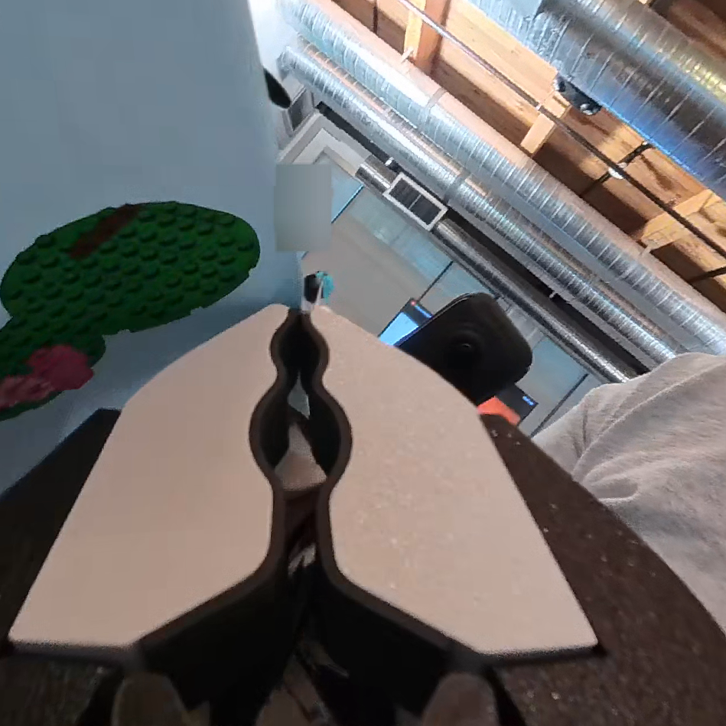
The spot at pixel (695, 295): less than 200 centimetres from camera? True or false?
false
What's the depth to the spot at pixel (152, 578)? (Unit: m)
~0.068 metres
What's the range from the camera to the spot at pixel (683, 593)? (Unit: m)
~0.074 metres
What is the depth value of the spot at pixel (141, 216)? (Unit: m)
~0.110 metres
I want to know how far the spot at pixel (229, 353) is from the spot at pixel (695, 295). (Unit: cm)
~566.2 centimetres
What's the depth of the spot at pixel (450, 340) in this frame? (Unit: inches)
~11.0 inches
